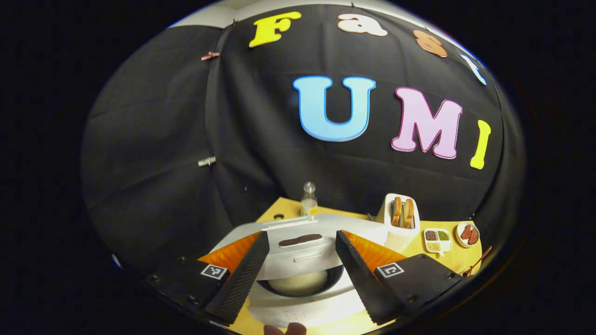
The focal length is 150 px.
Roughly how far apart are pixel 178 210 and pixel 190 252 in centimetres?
33.5

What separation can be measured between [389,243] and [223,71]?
1.101 m

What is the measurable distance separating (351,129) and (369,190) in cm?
31.2

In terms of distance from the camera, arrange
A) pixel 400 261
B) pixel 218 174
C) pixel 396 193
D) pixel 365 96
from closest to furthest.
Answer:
pixel 400 261
pixel 365 96
pixel 396 193
pixel 218 174

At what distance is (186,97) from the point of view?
0.505 m

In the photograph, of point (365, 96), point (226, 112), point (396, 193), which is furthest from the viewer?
point (226, 112)

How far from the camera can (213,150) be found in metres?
0.736

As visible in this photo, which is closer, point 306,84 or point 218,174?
point 306,84

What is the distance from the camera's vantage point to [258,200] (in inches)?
31.81

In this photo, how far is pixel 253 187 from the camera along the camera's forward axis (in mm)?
778

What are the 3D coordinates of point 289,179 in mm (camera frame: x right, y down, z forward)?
(-41, 41, 693)

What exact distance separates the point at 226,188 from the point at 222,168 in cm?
13.9

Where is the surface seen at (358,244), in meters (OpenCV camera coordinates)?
(0.053, 0.074, 0.111)

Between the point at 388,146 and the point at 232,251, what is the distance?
610 mm

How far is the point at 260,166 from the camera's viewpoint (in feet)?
2.339

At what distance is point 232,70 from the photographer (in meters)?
0.540

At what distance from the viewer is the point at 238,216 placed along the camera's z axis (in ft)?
2.941

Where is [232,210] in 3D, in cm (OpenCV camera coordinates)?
(-43.4, 28.5, 87.5)

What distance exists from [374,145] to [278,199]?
536 mm

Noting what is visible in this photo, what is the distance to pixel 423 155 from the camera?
18.35 inches

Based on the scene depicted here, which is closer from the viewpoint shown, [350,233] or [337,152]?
[350,233]

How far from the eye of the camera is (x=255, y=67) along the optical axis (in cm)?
51.4

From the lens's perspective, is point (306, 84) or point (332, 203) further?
point (332, 203)
